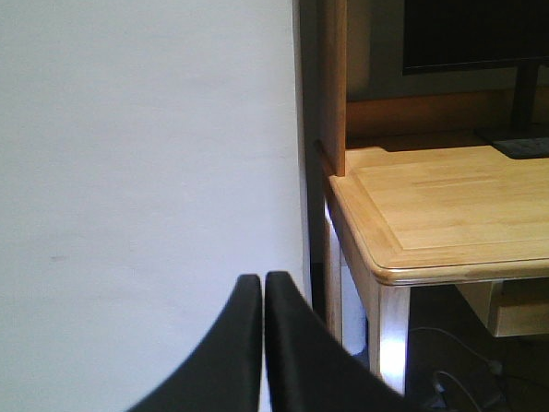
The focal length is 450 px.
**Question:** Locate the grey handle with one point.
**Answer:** I can't answer that: there isn't a grey handle in the photo.

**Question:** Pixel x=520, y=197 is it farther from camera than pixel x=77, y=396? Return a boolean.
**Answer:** False

